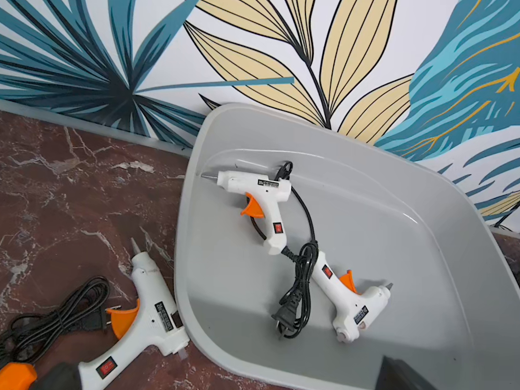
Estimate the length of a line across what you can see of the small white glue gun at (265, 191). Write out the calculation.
Actual span: about 7.2 cm
Opposite edges: (240, 213), (280, 179)
Span in pixels = sqrt((280 - 240)^2 + (213 - 179)^2) = 52 px
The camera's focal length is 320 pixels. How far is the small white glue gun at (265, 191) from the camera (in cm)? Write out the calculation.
Distance from the camera = focal length * actual span / span in pixels = 320 * 7.2 / 52 = 44.3 cm
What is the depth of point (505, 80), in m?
0.429
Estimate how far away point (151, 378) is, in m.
0.310
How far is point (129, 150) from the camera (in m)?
0.446
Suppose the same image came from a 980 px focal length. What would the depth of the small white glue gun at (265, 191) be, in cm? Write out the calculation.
Distance from the camera = focal length * actual span / span in pixels = 980 * 7.2 / 52 = 135.7 cm
